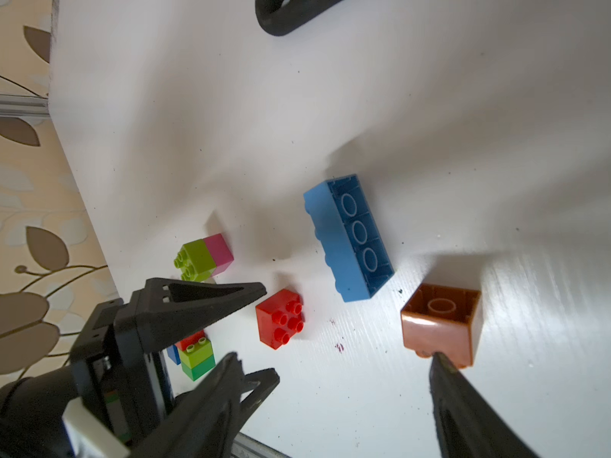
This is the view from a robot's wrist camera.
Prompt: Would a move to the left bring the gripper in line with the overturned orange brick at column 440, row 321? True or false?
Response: false

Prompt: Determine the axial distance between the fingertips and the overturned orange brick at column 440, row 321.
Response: 0.022 m

